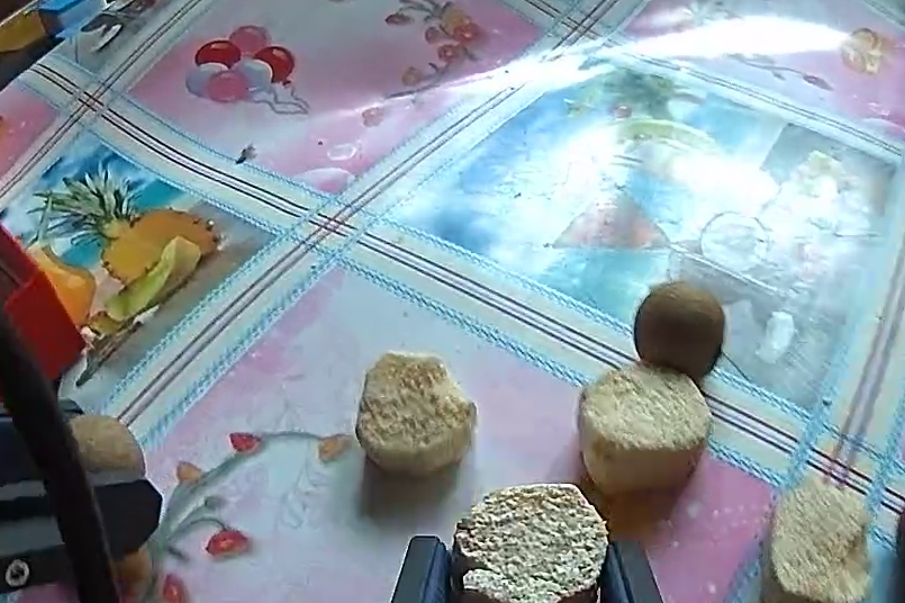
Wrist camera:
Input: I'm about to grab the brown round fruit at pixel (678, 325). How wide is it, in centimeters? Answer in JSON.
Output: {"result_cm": 2}
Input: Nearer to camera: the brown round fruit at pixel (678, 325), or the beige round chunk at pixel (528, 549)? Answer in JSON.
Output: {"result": "beige round chunk"}
